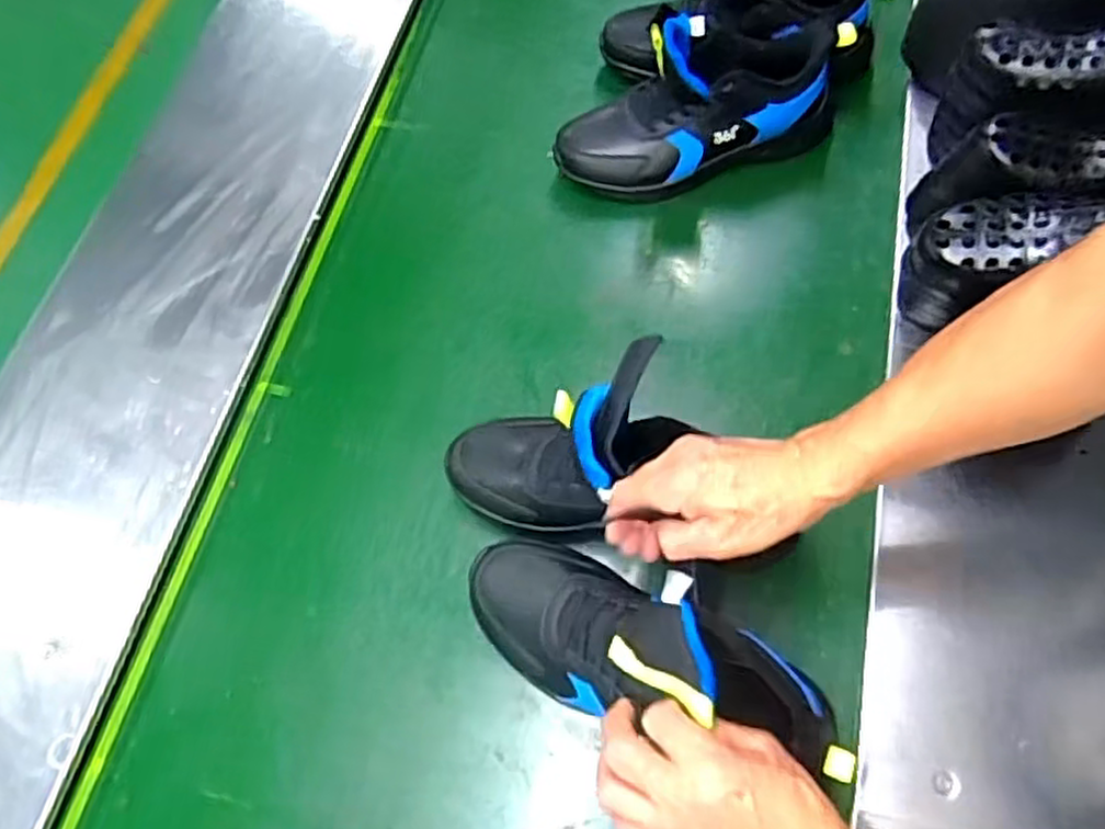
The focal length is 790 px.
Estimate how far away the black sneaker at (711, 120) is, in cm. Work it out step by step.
Edge pixels: (560, 128), (832, 128)
Physical size parallel to the image plane ~ 26.9 cm
Size in pixels = 832 - 560 = 272 px
Depth = focal length * physical size / size in pixels = 790 * 26.9 / 272 = 78.1 cm
